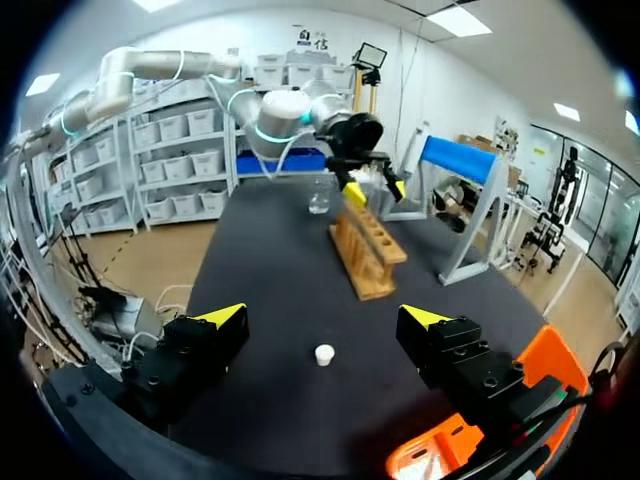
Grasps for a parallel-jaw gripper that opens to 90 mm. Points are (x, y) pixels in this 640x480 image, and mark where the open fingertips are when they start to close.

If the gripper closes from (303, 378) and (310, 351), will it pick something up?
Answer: No

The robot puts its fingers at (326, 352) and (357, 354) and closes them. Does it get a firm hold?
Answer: No

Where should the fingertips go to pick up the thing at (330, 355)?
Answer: [[307, 357], [339, 360]]

